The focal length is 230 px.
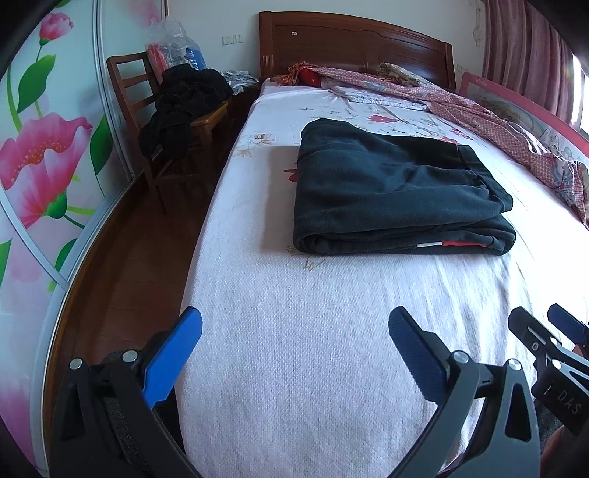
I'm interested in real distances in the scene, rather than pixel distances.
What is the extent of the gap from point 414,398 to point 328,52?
78.01 inches

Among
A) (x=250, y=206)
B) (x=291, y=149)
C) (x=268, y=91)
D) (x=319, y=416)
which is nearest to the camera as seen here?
(x=319, y=416)

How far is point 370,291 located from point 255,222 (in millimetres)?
130

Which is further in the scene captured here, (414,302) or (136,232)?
(136,232)

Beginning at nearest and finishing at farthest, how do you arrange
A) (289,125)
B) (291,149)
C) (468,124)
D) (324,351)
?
(324,351) < (291,149) < (289,125) < (468,124)

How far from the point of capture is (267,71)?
132.5 cm

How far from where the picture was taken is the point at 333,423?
105mm

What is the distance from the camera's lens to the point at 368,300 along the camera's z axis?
165mm

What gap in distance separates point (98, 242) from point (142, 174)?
0.549 meters

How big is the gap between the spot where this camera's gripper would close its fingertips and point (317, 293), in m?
0.044

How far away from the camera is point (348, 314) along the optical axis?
0.519 feet

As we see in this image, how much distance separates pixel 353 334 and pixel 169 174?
115.6 centimetres

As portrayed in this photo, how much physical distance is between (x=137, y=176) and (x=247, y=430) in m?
1.435

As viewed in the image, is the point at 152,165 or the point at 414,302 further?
the point at 152,165

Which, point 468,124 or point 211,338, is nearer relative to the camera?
point 211,338

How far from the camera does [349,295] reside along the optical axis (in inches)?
6.68

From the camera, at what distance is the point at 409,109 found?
799mm

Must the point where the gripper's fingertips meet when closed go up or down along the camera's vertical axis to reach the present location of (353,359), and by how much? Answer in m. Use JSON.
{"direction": "down", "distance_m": 0.041}

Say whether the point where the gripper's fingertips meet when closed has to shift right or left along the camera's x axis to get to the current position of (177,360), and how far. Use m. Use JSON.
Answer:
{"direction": "left", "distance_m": 0.048}

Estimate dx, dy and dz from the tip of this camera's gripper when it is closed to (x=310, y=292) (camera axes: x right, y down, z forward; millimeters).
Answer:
(14, 1, 41)

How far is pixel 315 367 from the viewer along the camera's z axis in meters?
0.132

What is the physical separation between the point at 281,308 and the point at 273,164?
233mm

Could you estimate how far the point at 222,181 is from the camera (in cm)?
29.2

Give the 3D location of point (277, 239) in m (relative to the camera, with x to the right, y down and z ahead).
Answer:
(-0.015, -0.006, 0.211)

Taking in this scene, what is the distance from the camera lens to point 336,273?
0.183 metres

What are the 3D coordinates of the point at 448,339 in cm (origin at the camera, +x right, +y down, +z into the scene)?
(12.3, 7.4, 13.7)

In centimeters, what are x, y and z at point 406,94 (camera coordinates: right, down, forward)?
(59.2, -79.5, 88.5)
